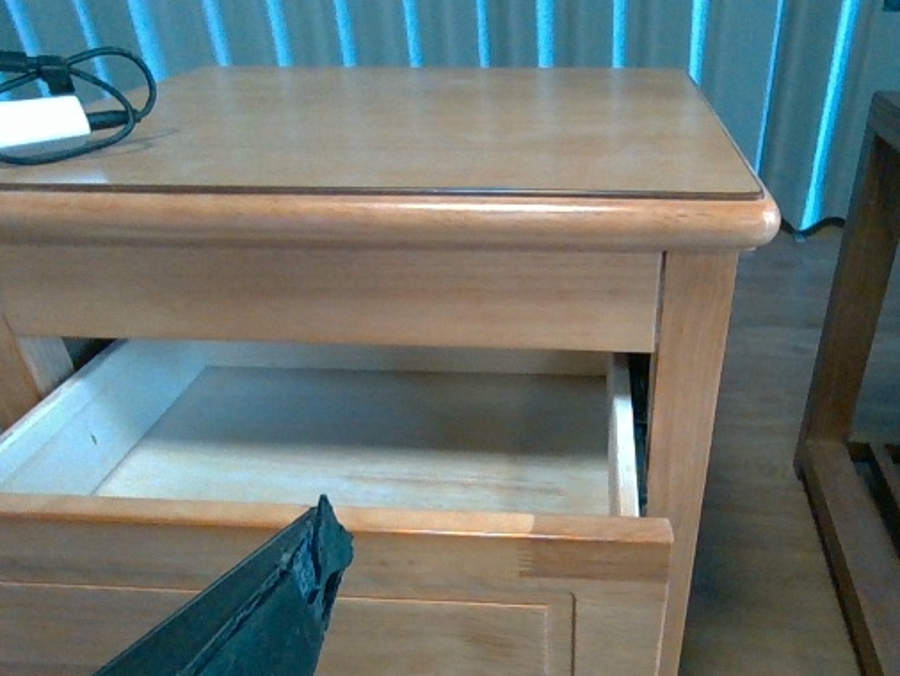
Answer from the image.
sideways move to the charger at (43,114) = left: 28.3 cm
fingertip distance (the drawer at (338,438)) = 43.3 cm
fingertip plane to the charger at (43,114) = 31.9 cm
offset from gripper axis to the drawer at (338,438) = left: 16.0 cm, then down: 22.6 cm
